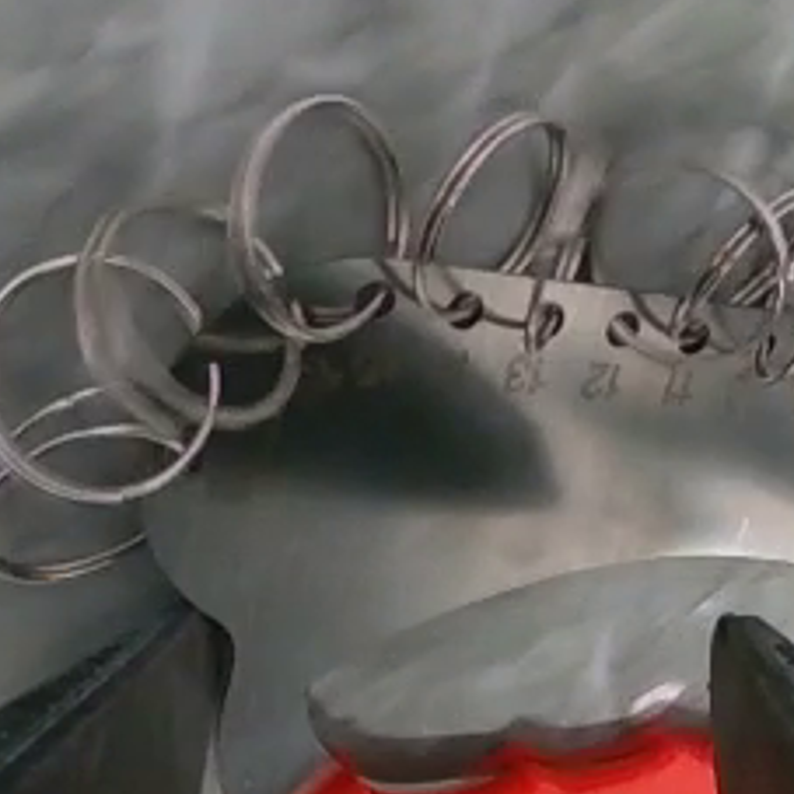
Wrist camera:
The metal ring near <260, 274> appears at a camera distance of 13.6 cm.
